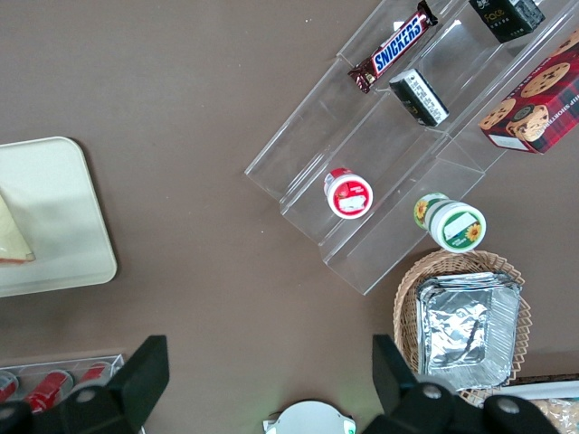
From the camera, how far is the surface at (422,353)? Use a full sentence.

The distance from the camera to the surface at (422,353) comes out to 0.598 m.

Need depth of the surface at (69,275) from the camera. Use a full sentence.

In this image, the depth of the surface at (69,275) is roughly 0.620 m.

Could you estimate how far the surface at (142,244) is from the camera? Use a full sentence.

The surface at (142,244) has a depth from the camera of 0.610 m.

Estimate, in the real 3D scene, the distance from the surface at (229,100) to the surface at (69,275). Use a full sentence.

The estimated distance from the surface at (69,275) to the surface at (229,100) is 0.406 m.

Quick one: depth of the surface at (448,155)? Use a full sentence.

The z-distance from the camera to the surface at (448,155) is 0.524 m.

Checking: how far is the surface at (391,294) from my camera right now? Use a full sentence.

The camera is separated from the surface at (391,294) by 0.656 m.

